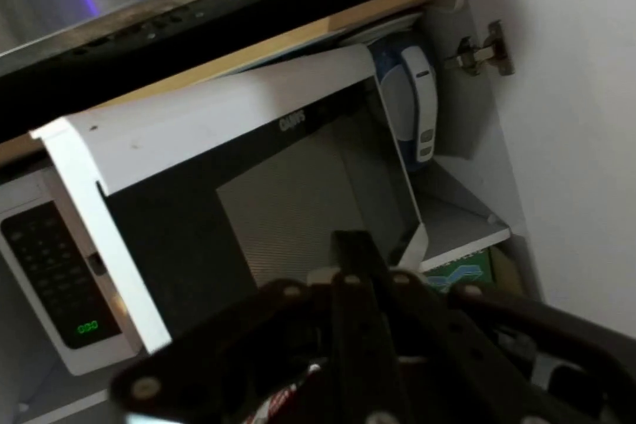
Q1. Relative to the metal hinge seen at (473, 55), tell me if the keypad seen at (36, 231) is right or left in the image.
A1. left

Q2. The keypad narrower than 0.04 m? Reply YES or NO.
A2. NO

Q3. When the keypad is moved to the metal hinge, is the motion up or down in the image?
A3. up

